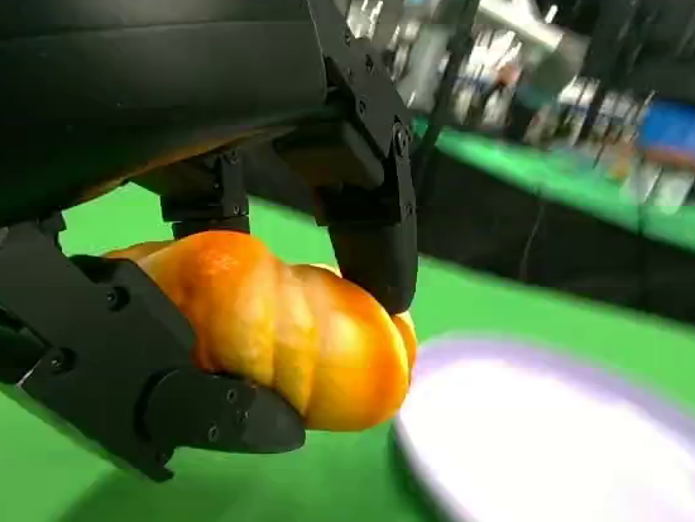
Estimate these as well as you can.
the plate seen at (570, 448) z-depth (meters): 0.270
the point at (694, 496) depth from viewpoint (meters): 0.253
viewer distance to the point at (475, 421) (meters): 0.273
dist the plate seen at (570, 448) to the point at (694, 496) (meters): 0.059
the point at (676, 214) distance from lens (meters): 0.909
